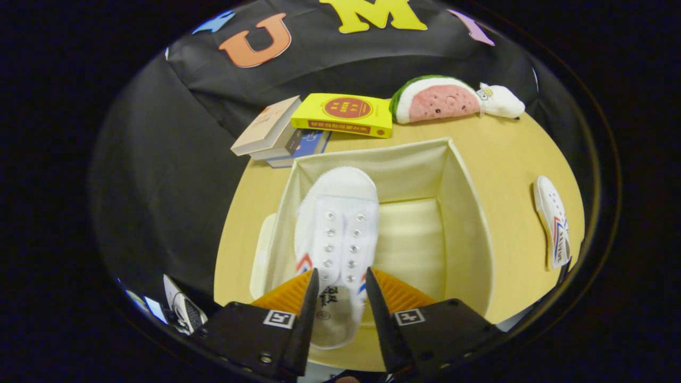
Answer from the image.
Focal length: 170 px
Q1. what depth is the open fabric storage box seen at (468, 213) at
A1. roughly 0.13 meters

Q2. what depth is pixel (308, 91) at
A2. roughly 0.58 meters

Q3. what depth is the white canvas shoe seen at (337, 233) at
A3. roughly 0.14 meters

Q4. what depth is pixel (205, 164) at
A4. roughly 0.61 meters

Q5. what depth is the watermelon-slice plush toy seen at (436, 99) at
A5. roughly 0.33 meters

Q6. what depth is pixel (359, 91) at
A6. roughly 0.58 meters

